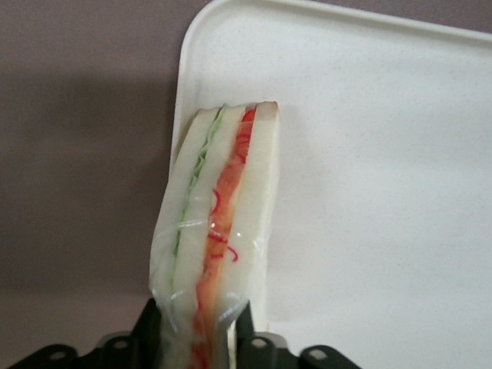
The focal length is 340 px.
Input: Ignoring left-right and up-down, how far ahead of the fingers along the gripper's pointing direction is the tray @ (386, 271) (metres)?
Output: 0.076 metres
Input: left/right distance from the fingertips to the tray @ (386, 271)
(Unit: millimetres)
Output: 126 millimetres right
